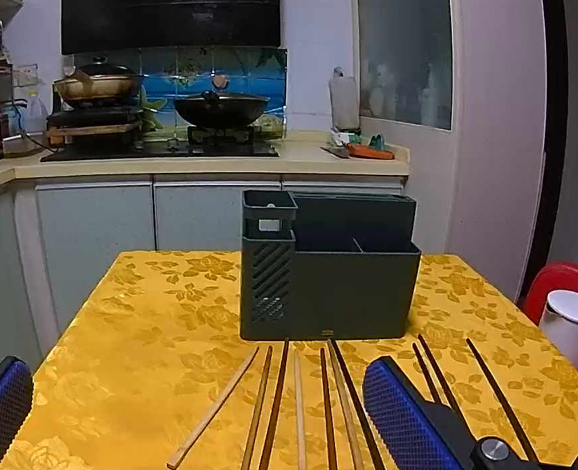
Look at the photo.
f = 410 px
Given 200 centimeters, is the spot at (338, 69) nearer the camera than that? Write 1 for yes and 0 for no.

1

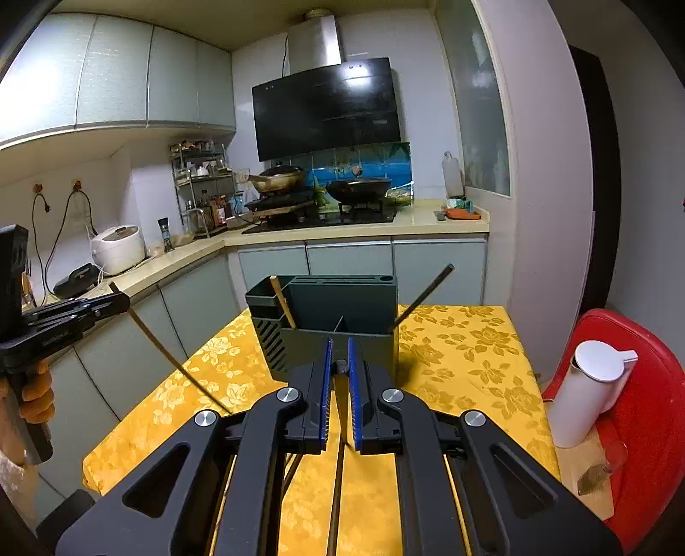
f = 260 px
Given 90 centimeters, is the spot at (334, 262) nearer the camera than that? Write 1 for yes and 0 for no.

0

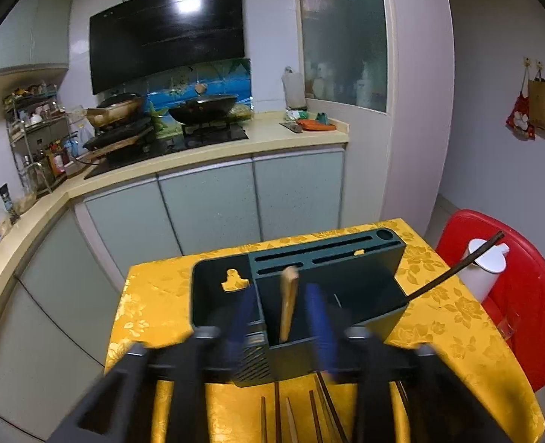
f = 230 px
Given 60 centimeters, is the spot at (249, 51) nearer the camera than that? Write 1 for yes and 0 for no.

0

